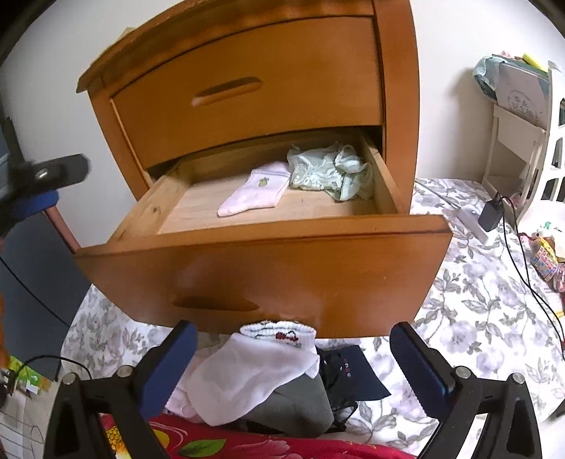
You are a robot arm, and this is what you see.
What depth does the camera see the spot at 331,173 at? 33.6 cm
Can you estimate how far the spot at 255,190 is from the spot at 331,173? 11.6 cm
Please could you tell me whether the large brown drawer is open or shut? The drawer is pulled open.
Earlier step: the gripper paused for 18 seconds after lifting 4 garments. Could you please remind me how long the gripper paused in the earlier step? 18 seconds
What's farther from the viewpoint: the surface at 137,95 or the surface at 475,172? the surface at 475,172
What's the depth of the spot at 255,190 in this frame? 35.0 cm
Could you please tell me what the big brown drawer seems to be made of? Wood
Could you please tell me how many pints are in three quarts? Six pints
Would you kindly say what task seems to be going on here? Putting clothes away in a drawer
